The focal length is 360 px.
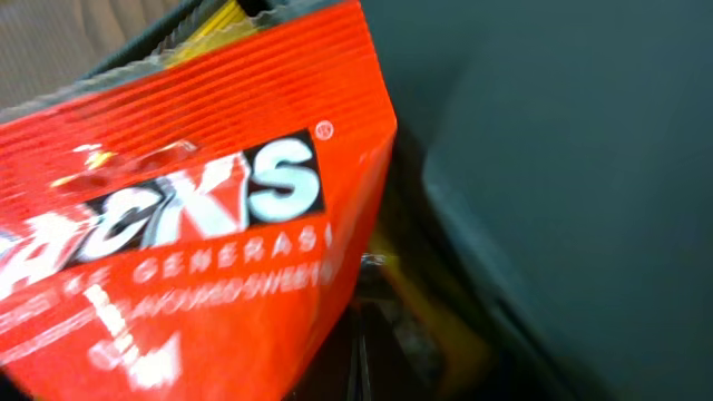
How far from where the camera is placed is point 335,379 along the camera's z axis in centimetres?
6.1

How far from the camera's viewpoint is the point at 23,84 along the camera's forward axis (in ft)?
0.684

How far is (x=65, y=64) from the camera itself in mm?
206

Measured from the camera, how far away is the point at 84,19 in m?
0.209

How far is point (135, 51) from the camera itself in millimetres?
102

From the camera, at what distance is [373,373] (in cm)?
6.2

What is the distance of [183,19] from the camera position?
10.4 cm

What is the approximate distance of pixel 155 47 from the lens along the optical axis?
0.335 ft

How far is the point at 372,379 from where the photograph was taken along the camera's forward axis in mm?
60
